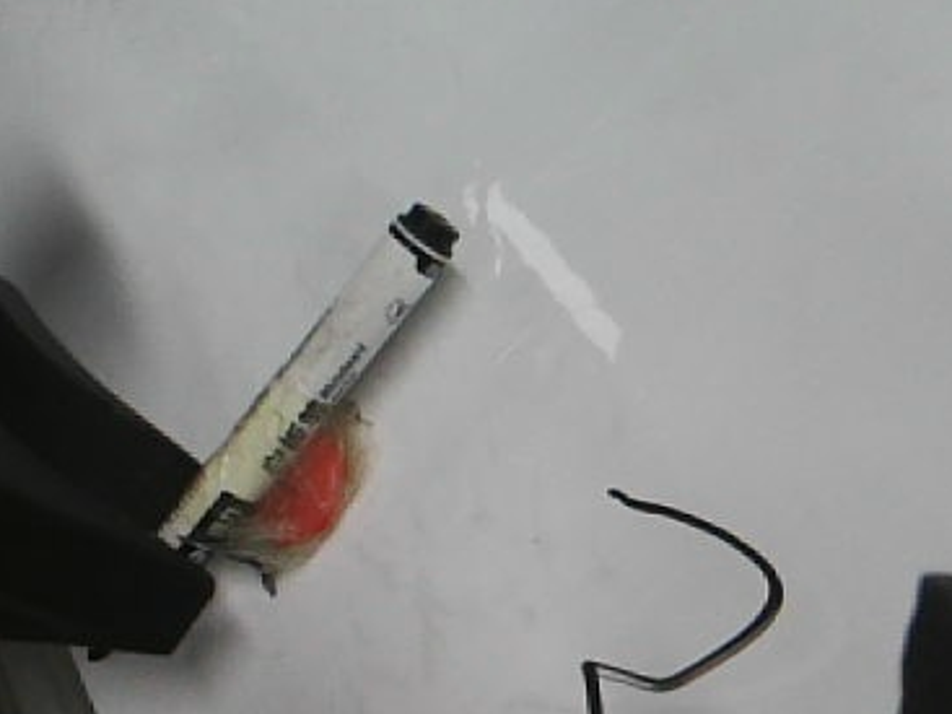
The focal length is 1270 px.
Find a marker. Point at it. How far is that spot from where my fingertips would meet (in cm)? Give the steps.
Where the fingertips would meet: at (463, 681), depth ≈ 11.7 cm
Marker: at (403, 266), depth ≈ 28.1 cm
Forward = object depth − fingertip depth = 28.1 − 11.7 = 16.4 cm
Right of the fingertips ≈ -1.2 cm
Down from the fingertips ≈ -4.7 cm
Straight-line distance = √(forward² + right² + down²) = √(16.4² + (-1.2)² + (-4.7)²) = 17.1 cm
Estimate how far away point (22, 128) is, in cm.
41.8
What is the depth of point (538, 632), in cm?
27.1
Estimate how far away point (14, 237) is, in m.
0.402
